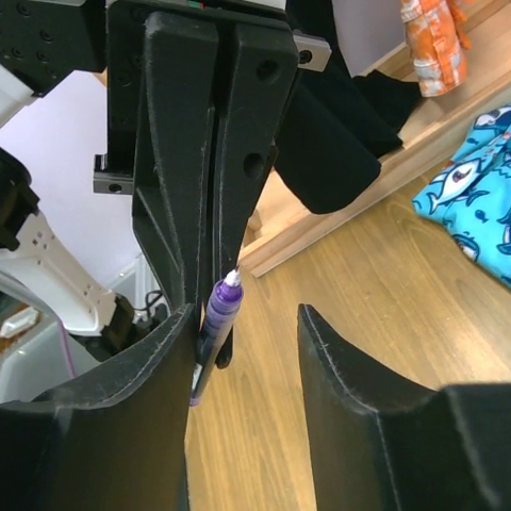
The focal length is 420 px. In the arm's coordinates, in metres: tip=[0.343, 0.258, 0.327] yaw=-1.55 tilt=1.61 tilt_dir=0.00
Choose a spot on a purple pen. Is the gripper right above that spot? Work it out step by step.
Purple pen: pixel (224, 303)
Spot straight below the gripper: (466, 493)
Gap right in the picture ≈ 0.007 m (measured parallel to the ground, though from here the point appears left of the landing spot)
Gap up in the picture ≈ -0.011 m (measured parallel to the ground, though from here the point appears above the landing spot)
Picture right, in the arm's axes = (cos(yaw), sin(yaw)) = (cos(-1.55), sin(-1.55)) = (0.021, -1.000)
Picture up, in the arm's axes = (-sin(yaw), cos(yaw)) = (1.000, 0.021)
Move = gap right × picture right + gap up × picture up = 0.007 × (0.021, -1.000) + (-0.011) × (1.000, 0.021) = (-0.011, -0.007) m
Goal = tip + move = (0.343, 0.258) + (-0.011, -0.007) = (0.332, 0.251) m
Distance to move = √((-0.011)² + (-0.007)²) = 0.013 m
Lined up (within 0.02 m)? 0.013 < 0.02, so yes
